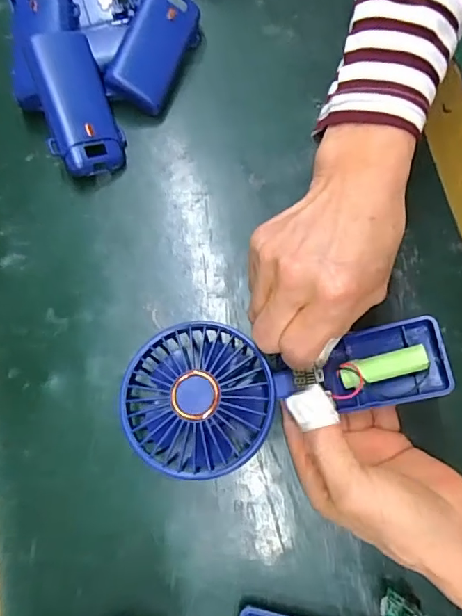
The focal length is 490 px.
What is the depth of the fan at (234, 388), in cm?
27.8
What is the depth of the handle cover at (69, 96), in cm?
33.4
